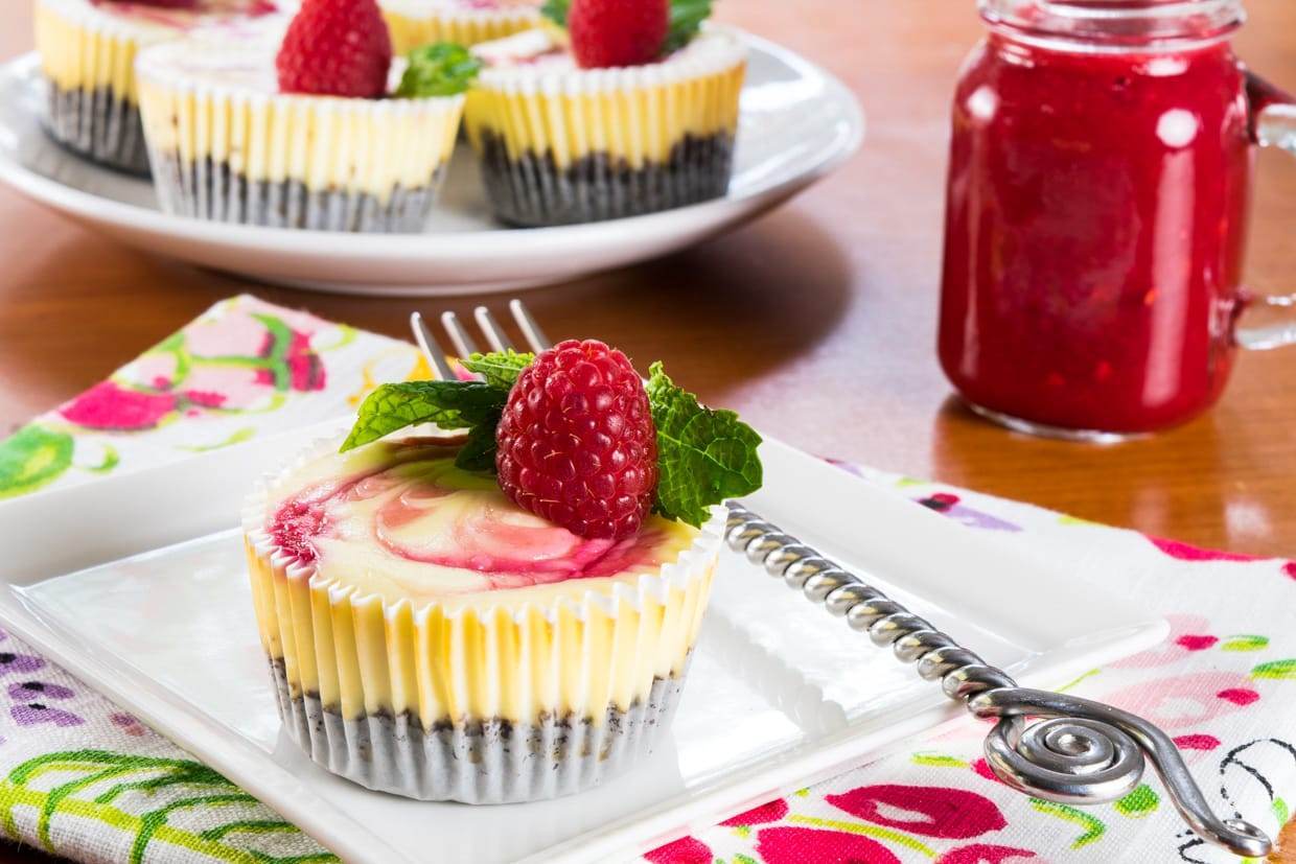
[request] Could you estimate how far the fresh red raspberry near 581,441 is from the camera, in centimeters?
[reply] It's roughly 41.1 centimetres from the lens.
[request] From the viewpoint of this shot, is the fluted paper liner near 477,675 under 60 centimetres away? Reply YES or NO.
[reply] YES.
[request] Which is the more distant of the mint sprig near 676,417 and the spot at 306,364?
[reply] The spot at 306,364 is further.
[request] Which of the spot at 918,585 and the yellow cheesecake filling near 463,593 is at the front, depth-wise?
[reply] The yellow cheesecake filling near 463,593 sits closer.
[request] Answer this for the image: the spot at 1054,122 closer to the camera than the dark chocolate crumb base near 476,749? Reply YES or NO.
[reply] NO.
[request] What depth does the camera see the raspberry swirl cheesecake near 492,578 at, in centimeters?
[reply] Depth: 41.0 centimetres.
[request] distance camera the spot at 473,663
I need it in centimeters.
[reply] Around 40.5 centimetres.
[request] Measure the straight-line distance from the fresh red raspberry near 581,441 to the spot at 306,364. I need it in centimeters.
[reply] Estimated: 17.2 centimetres.
